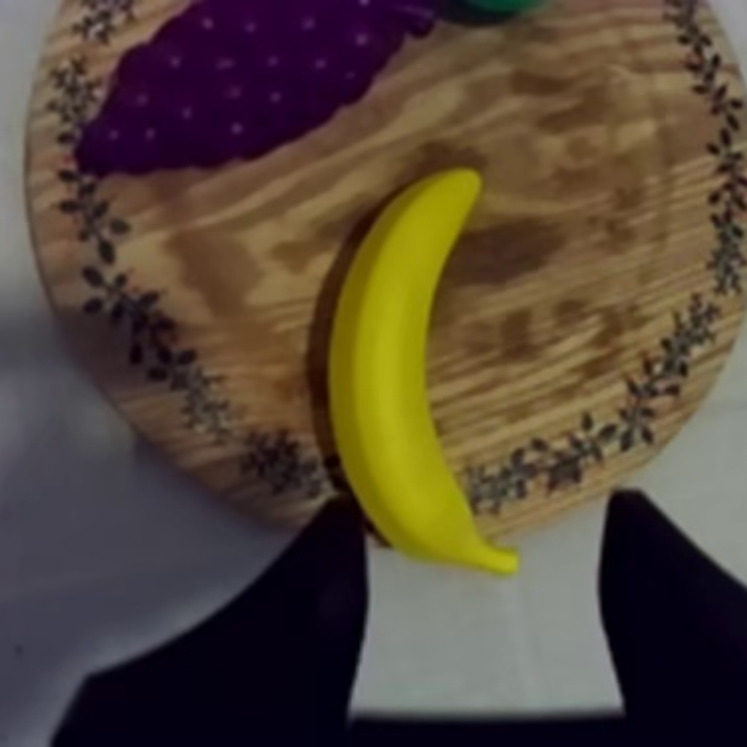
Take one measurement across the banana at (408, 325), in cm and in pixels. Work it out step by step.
Real size: about 13.5 cm
Opposite edges: (396, 197), (431, 561)
Size in the image = sqrt((431 - 396)^2 + (561 - 197)^2) = 366 px
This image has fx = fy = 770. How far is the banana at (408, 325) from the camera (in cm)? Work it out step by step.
Distance from the camera = focal length * real size / size in the image = 770 * 13.5 / 366 = 28.4 cm
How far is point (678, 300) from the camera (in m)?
0.345
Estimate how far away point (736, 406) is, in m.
0.366
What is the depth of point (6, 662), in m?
0.248
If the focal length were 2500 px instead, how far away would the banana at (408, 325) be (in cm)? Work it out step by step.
Distance from the camera = focal length * real size / size in the image = 2500 * 13.5 / 366 = 92.2 cm
